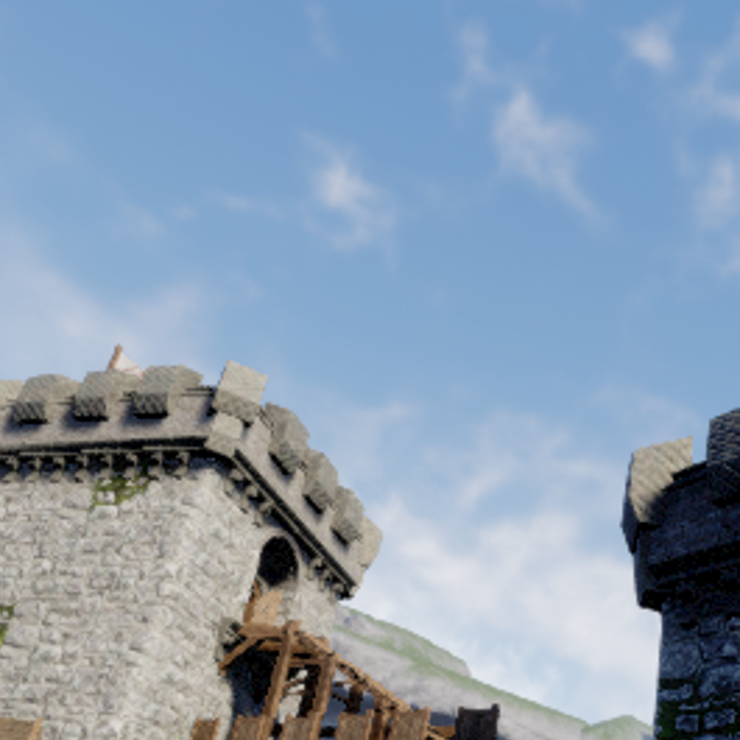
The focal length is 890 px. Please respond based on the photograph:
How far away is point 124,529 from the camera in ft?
95.3

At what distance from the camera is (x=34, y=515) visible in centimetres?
3105

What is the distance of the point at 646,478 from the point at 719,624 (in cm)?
364

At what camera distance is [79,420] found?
3234cm

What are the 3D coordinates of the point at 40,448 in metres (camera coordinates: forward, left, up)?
(32.44, 11.12, -3.03)

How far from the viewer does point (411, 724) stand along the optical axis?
2168 centimetres

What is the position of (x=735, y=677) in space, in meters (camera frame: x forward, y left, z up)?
(14.36, -6.43, -5.36)

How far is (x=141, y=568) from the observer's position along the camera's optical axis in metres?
27.7

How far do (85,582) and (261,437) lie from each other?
730cm

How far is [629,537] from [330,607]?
1935 cm

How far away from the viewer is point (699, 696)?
1473cm

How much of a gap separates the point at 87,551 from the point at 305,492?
25.4ft

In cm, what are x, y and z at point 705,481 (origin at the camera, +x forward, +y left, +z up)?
(1702, -664, -221)

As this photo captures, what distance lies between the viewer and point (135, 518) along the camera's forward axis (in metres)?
29.2

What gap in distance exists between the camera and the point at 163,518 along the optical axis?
28.7 meters

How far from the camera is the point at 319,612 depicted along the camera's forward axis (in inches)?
1350
